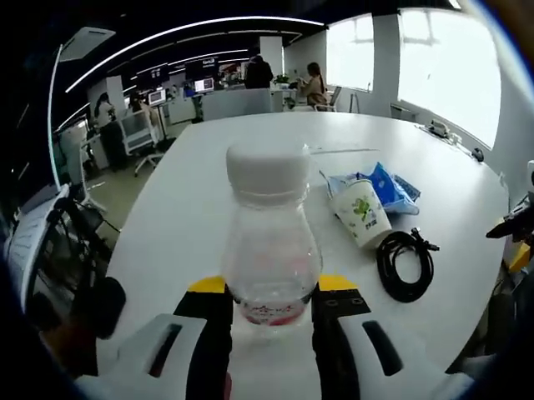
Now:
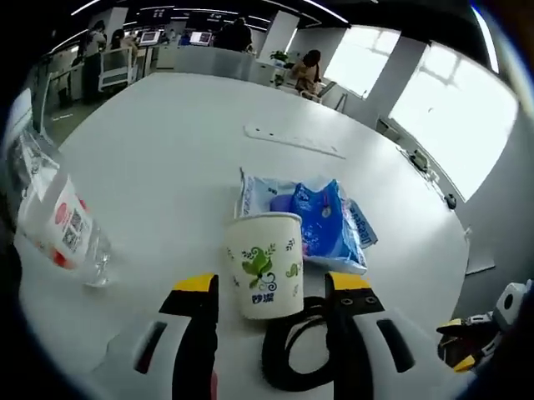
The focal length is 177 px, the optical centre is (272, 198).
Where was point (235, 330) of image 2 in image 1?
[358, 263]
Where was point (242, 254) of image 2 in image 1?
[352, 205]
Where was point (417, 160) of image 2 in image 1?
[436, 129]
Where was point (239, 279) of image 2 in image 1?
[354, 221]
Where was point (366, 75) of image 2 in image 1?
[363, 68]
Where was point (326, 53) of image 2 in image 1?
[320, 61]
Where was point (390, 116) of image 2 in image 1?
[399, 98]
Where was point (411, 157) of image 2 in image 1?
[431, 129]
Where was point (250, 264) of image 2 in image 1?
[358, 209]
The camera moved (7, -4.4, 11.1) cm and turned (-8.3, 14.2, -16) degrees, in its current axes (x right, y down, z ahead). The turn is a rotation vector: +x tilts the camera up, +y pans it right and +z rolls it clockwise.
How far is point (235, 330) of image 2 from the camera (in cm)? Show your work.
Same point in image 1: (358, 263)
Lens distortion: too large to triangulate
Estimated depth: about 12.5 cm
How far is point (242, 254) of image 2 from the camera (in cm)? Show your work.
Same point in image 1: (352, 205)
Lens distortion: too large to triangulate
Estimated depth: about 12.9 cm
